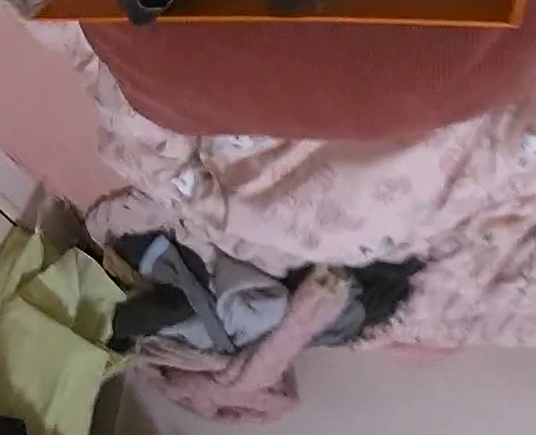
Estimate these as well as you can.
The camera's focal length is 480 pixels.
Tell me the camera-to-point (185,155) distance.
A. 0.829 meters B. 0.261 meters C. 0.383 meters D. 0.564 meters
D.
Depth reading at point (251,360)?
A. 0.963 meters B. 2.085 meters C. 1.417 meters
A.
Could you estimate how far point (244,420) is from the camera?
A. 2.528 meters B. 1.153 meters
B.
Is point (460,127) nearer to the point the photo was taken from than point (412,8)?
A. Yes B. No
B.
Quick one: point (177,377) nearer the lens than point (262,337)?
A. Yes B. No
B.
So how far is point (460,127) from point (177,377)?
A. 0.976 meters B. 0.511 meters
A.
